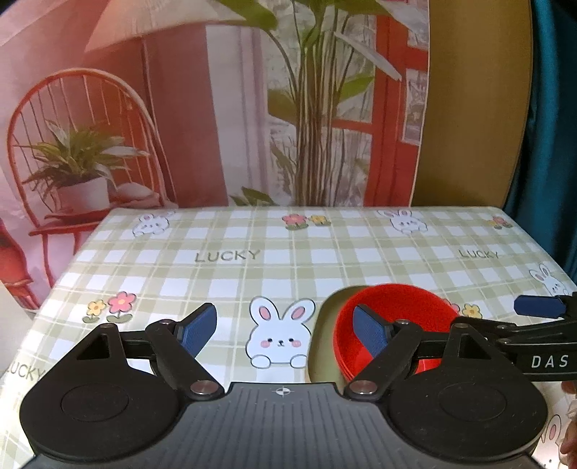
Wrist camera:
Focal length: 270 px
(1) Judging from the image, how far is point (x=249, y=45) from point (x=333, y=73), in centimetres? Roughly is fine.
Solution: 14 cm.
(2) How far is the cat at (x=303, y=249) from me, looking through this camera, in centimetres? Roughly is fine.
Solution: This image doesn't seem to have a cat in it.
